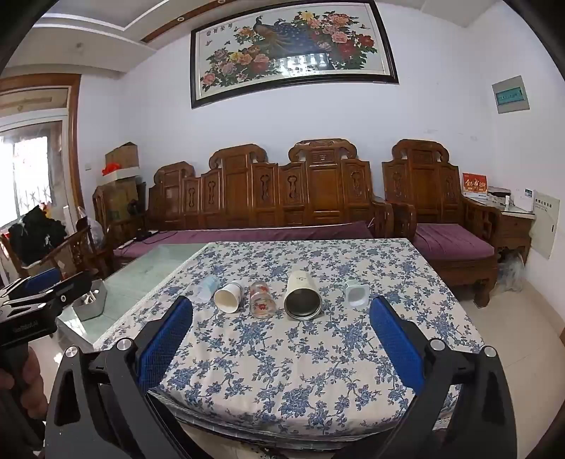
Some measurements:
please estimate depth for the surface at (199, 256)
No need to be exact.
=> 0.9 meters
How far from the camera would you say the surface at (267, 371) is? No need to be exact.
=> 0.4 meters
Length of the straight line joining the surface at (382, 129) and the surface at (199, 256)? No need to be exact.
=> 1.6 meters
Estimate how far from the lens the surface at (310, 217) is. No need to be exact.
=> 1.6 meters
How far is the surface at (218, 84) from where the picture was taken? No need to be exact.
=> 1.5 meters
